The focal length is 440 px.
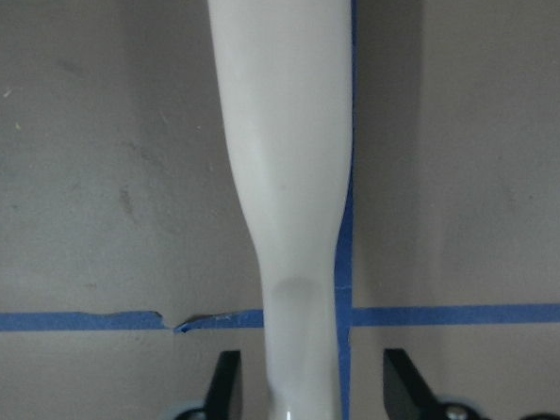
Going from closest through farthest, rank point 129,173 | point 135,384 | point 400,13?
point 400,13, point 129,173, point 135,384

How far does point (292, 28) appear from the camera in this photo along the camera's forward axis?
4.52 inches

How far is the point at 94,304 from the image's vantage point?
8.03 inches

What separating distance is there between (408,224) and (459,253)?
0.089ft

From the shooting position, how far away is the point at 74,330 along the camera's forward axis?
0.683ft

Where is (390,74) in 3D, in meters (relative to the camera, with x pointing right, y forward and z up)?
(0.043, 0.172, 0.053)

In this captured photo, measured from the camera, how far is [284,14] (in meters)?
0.114

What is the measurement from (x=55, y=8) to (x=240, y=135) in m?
0.103

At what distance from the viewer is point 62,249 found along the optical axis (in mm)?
196

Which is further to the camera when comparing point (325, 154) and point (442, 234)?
point (442, 234)

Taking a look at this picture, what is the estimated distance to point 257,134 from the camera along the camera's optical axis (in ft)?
0.400

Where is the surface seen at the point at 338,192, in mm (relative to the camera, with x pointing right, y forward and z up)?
(17, 130, 5)

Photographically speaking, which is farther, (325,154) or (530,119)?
(530,119)

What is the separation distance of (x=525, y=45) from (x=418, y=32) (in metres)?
0.042

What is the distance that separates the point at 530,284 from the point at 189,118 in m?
0.167

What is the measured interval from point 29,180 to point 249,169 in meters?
0.116

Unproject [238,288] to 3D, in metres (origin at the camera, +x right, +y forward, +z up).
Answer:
(-0.019, 0.200, -0.036)

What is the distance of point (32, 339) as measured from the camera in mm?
210

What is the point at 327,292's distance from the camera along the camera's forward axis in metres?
0.128

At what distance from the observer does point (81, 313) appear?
8.09 inches

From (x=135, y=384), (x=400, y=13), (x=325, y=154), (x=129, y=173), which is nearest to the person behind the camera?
(x=325, y=154)

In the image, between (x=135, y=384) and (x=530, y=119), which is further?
(x=135, y=384)

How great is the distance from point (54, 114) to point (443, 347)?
0.201m
